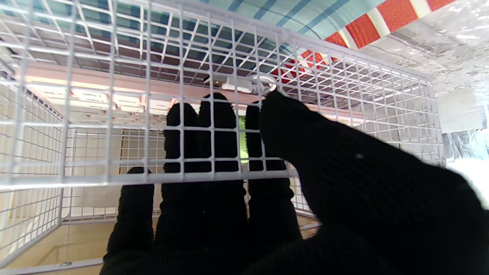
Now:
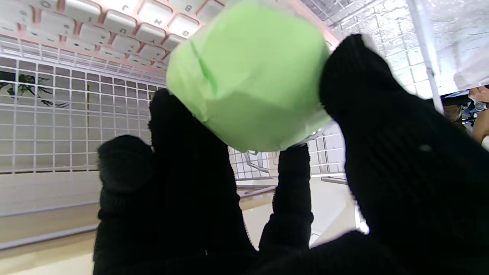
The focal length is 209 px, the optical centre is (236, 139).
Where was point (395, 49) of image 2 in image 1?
[472, 93]
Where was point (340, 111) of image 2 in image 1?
on the gripper
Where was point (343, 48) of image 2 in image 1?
on the gripper
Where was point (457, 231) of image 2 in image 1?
on the gripper
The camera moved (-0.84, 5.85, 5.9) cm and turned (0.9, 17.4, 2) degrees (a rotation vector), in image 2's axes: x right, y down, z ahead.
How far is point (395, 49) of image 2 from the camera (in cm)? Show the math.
Match in image 1: (472, 93)
Lens distortion: too large to triangulate
Depth by eye ≈ 27.7 cm
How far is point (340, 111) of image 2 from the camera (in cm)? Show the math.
Match in image 1: it moves with the camera, so can't triangulate
Depth by eye ≈ 7.1 cm
